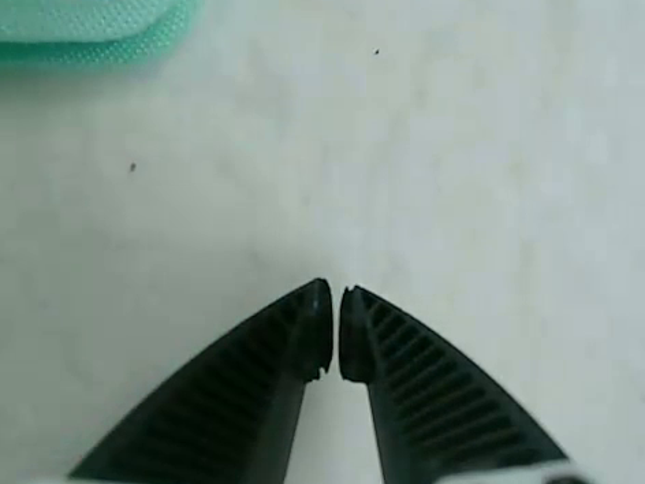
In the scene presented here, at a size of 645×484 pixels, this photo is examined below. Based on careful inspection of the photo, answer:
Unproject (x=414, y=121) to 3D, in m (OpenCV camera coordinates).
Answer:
(0.024, -0.032, 0.158)

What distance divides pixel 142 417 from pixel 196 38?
0.103m

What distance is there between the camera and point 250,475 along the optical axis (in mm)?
89

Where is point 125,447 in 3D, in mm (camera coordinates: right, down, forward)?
(-28, 29, 92)

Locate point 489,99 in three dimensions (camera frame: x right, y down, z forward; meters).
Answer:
(0.044, -0.038, 0.158)

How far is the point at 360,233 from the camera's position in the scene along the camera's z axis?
16.0 cm

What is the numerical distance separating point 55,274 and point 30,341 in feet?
0.057

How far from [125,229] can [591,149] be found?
0.124 meters

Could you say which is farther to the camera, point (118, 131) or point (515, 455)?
point (118, 131)

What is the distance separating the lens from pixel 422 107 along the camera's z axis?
0.158 metres

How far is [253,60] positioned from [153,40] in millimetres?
25

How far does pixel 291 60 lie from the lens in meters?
0.161

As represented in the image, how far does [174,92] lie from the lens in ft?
0.525

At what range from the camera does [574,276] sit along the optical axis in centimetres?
15.9

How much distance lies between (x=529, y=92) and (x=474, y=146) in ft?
0.068

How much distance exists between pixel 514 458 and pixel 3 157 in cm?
13.7

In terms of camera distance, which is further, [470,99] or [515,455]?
[470,99]

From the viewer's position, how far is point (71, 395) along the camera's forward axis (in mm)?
160

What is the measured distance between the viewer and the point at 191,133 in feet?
0.523

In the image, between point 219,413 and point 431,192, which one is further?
point 431,192

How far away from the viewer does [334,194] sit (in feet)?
0.529
